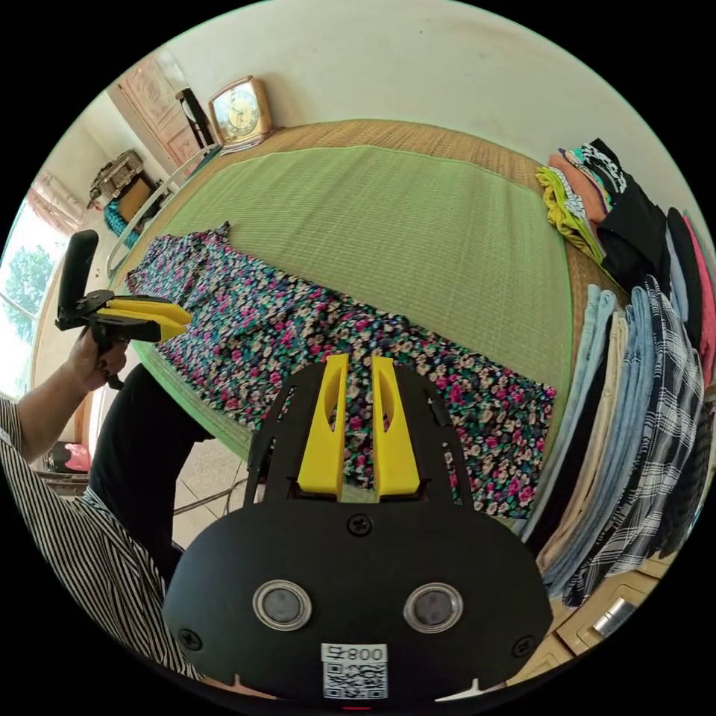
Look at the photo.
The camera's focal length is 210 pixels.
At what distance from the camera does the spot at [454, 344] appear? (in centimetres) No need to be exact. 25 cm
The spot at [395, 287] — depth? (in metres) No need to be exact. 0.29 m
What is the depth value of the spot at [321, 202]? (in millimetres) 354 mm
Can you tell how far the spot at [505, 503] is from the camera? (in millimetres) 188 mm
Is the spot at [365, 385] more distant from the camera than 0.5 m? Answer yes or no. No
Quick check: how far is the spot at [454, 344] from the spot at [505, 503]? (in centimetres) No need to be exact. 22 cm
